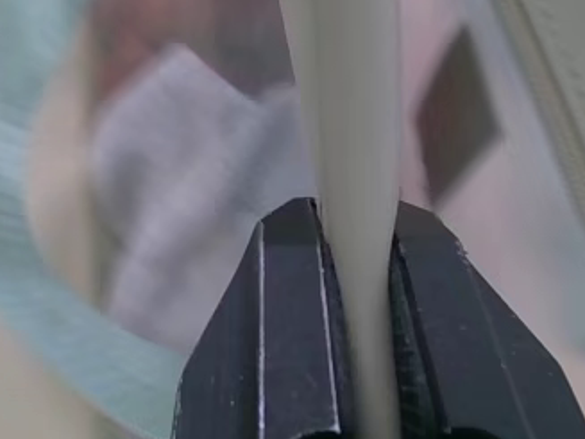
Give me the depth of point (312, 343). I need it in cm. Spell it out.

six centimetres

how about point (351, 282), is it farther than 6 centimetres from the camera

yes

distance from camera to point (387, 432)? I need it in cm. Spell it out.

seven centimetres

Quick check: how far is point (337, 357) from point (389, 312)? I need it in cm. Spell it out.

one centimetre

Checking: how far is point (374, 284) from my camera right now? I need it in cm. Spell it out.

seven centimetres

